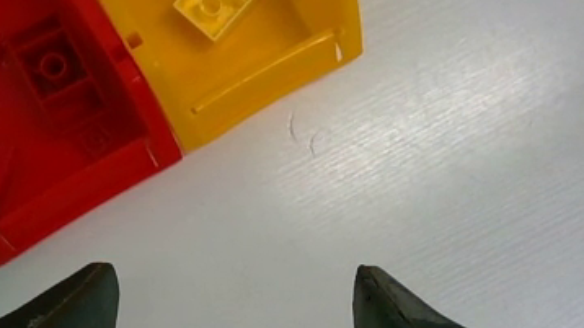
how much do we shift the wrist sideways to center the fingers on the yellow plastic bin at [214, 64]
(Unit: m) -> left by 0.020
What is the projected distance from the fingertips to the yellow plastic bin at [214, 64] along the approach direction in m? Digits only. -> 0.228
